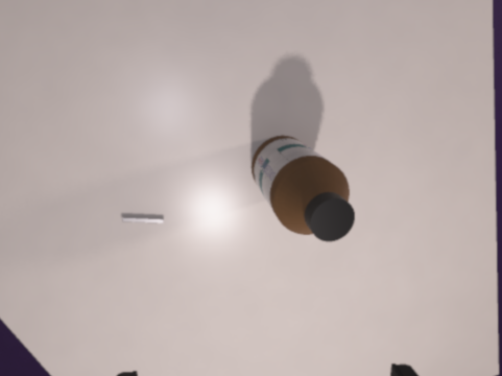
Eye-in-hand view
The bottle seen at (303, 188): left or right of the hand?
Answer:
Should be right.
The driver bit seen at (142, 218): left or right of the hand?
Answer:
Should be left.
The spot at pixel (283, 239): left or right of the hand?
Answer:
Should be right.
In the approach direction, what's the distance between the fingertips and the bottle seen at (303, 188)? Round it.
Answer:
13 cm along the approach axis.
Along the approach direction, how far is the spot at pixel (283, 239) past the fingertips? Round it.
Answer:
26 cm in the pointing direction.
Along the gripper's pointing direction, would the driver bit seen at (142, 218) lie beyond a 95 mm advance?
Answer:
Yes.
